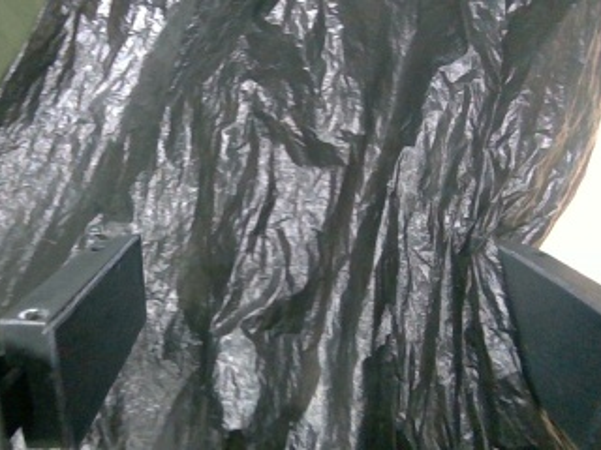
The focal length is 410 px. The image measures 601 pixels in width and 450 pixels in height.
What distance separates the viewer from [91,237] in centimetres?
10.3

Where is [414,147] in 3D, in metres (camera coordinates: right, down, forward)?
(0.028, -0.019, 0.103)

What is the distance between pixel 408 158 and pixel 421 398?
0.178 ft

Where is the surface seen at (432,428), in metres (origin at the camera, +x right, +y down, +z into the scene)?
(0.026, 0.040, 0.083)

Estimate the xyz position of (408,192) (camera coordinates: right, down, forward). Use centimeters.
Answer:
(2.5, -0.8, 9.9)

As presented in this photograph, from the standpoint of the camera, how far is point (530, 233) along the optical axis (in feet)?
0.317

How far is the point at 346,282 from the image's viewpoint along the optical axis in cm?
9.2

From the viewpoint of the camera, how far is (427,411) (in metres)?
0.082

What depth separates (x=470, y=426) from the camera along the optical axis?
8.1 centimetres

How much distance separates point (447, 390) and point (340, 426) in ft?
0.074

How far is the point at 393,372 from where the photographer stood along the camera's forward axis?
0.277ft

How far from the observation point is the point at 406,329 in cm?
8.8

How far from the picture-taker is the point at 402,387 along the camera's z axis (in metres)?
0.083

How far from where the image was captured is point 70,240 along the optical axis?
0.336ft
